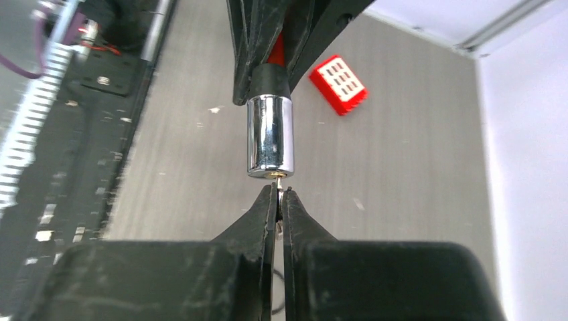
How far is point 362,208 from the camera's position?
0.512 metres

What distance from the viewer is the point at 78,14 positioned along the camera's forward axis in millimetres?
434

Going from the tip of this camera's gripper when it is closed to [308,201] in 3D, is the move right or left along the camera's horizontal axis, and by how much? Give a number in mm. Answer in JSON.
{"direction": "right", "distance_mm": 41}

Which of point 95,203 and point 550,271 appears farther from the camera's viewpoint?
point 550,271

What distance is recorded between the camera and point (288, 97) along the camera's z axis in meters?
0.155

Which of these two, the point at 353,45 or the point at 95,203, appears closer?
the point at 95,203

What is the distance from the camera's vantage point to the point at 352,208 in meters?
0.506

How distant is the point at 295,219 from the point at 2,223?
420 millimetres

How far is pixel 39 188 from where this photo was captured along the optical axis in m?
0.361

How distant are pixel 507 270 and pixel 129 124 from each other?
74.7cm

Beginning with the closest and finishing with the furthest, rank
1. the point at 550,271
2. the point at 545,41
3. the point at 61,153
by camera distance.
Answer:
the point at 61,153 < the point at 550,271 < the point at 545,41

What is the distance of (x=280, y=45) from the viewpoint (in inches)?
6.45

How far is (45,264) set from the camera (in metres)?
0.346

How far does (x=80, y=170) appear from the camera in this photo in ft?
1.255

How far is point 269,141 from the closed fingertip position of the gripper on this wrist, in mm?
28

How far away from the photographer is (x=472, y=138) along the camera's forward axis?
25.72 inches

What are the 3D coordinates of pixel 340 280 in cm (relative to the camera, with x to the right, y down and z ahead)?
(0.6, 1.3, 3.2)

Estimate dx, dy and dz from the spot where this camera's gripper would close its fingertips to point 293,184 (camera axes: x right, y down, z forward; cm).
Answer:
(1.5, 2.1, 33.1)

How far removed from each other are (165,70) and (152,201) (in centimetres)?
20.8

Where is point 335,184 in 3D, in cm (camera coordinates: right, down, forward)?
(8.8, 4.1, 50.6)

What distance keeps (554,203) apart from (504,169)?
11.7 cm

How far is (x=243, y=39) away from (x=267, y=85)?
0.133ft

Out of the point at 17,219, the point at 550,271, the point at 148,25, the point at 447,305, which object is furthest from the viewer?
the point at 550,271

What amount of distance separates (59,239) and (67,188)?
6.5 cm

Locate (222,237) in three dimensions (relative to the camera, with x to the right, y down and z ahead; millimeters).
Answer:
(-19, 23, 88)

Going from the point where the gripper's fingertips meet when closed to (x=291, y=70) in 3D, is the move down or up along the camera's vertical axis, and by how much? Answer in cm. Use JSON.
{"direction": "up", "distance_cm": 6.9}

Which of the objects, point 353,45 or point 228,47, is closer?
point 228,47
